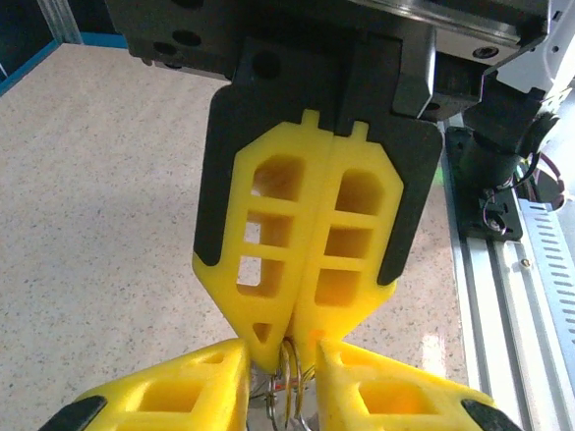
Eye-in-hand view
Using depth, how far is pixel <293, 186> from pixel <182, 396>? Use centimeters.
4.9 centimeters

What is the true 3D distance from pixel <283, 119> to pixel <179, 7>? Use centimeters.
3.2 centimeters

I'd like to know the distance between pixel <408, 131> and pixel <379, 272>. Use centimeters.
3.4 centimeters

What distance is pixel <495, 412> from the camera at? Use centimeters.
6.1 centimeters

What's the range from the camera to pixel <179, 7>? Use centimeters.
7.8 centimeters

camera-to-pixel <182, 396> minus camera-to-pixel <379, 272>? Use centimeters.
-2.1 centimeters

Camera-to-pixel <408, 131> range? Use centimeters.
8.4 centimeters

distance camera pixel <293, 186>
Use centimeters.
8.6 centimeters

